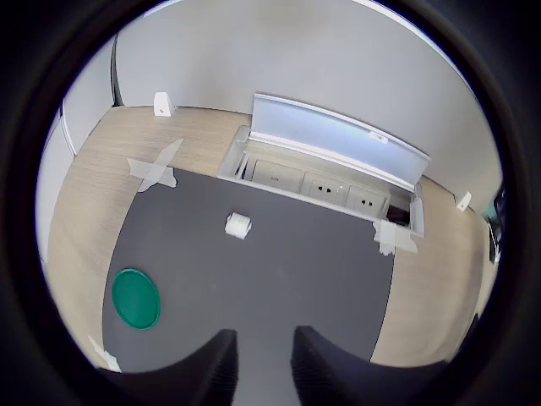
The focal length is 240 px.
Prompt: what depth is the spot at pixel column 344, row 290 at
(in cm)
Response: The camera is 27.6 centimeters from the spot at pixel column 344, row 290.

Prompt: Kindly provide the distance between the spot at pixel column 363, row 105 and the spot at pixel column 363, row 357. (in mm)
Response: Around 363 millimeters, point to point.

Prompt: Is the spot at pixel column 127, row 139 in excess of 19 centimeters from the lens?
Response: yes

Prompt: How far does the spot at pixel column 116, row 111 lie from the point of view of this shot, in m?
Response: The depth is 0.402 meters.

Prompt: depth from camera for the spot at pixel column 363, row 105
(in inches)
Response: Roughly 11.6 inches from the viewpoint.

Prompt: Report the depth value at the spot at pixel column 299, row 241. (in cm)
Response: 30.0 centimeters from the camera.

